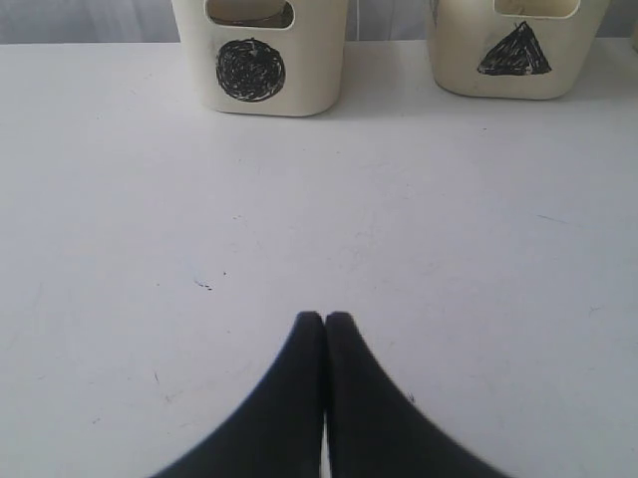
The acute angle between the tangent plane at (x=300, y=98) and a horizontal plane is 82 degrees.
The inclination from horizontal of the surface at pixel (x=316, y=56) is 86 degrees.
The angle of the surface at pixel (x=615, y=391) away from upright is 90 degrees.
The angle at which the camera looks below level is 42 degrees.
